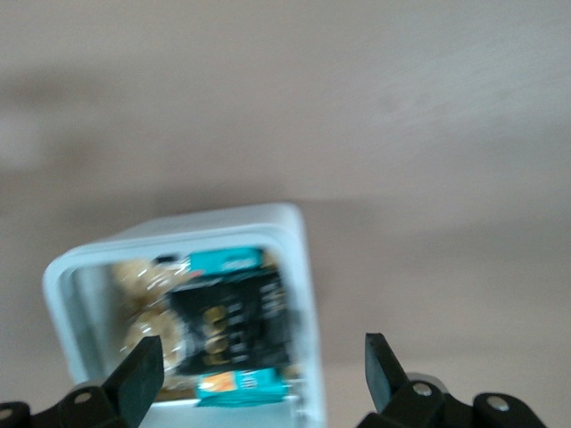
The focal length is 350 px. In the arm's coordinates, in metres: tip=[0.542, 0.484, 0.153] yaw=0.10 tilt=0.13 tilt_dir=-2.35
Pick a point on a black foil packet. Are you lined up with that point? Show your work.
Black foil packet: pixel (233, 314)
Going straight down, the gripper lands at: (274, 306)
Gap right in the picture: about -0.025 m
Gap up in the picture: about -0.007 m
Picture right, in the arm's axes = (cos(yaw), sin(yaw)) = (cos(0.10), sin(0.10)) = (0.995, 0.100)
Picture up, in the arm's axes = (-sin(yaw), cos(yaw)) = (-0.100, 0.995)
Move = gap right * picture right + gap up * picture up = -0.025 * (0.995, 0.100) + (-0.007) * (-0.100, 0.995) = (-0.024, -0.009) m
New position = tip + move = (0.542, 0.484) + (-0.024, -0.009) = (0.518, 0.475) m
Distance to move = sqrt((-0.024)^2 + (-0.009)^2) = 0.026 m
Lined up (within 0.02 m)? 0.026 >= 0.02, so no
